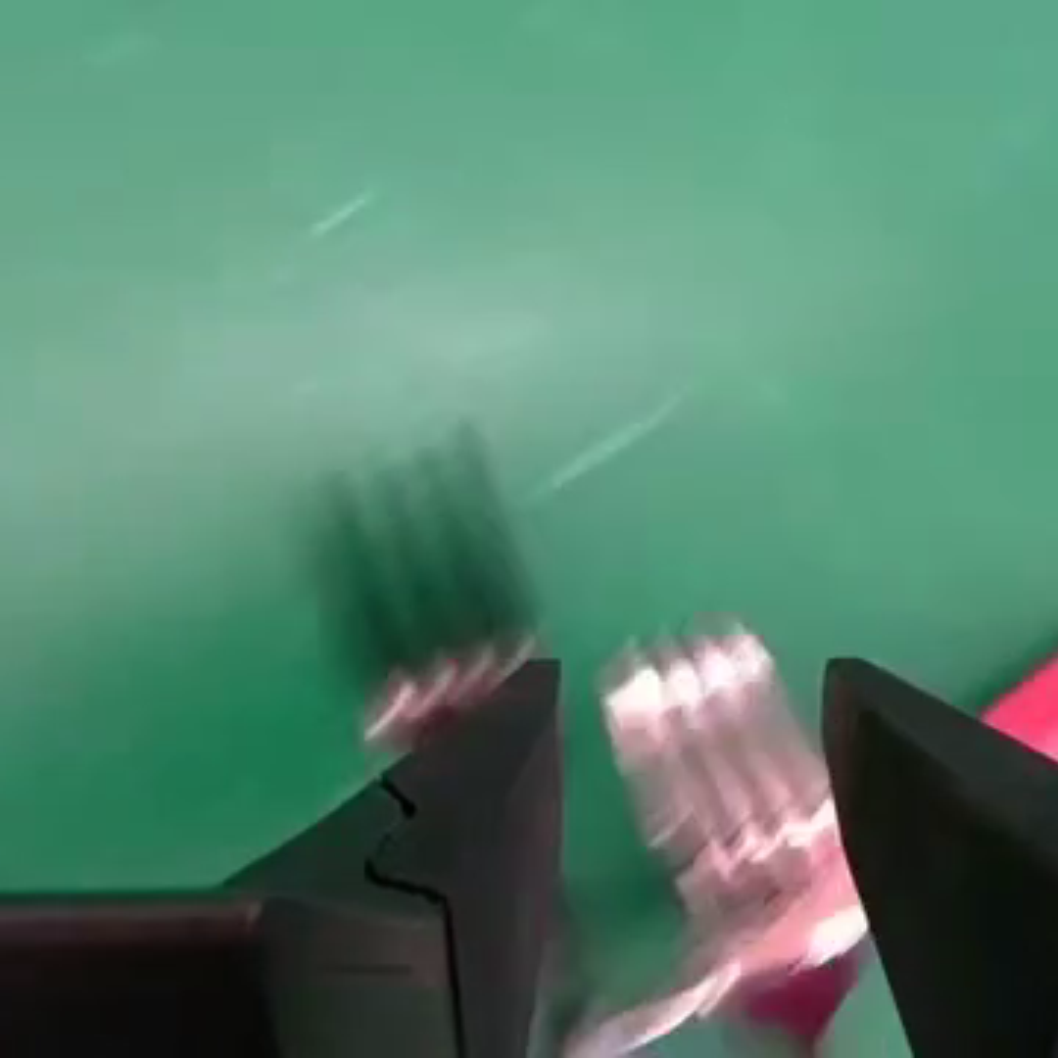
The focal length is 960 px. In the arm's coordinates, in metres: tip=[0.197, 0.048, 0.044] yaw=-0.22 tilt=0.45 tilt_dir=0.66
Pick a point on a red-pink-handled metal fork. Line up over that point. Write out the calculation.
Red-pink-handled metal fork: pixel (753, 839)
Where the gripper would land: (589, 654)
Error right in the picture ≈ 0.023 m
Error up in the picture ≈ -0.028 m
Picture right, in the arm's axes = (cos(yaw), sin(yaw)) = (cos(-0.22), sin(-0.22)) = (0.976, -0.218)
Picture up, in the arm's axes = (-sin(yaw), cos(yaw)) = (0.218, 0.976)
Move = error right · picture right + error up · picture up = 0.023 · (0.976, -0.218) + (-0.028) · (0.218, 0.976) = (0.016, -0.032) m
Goal = tip + move = (0.197, 0.048) + (0.016, -0.032) = (0.213, 0.016) m
Distance to move = √(0.016² + (-0.032)²) = 0.036 m
Lined up already (within 0.02 m)? 0.036 ≥ 0.02, so no
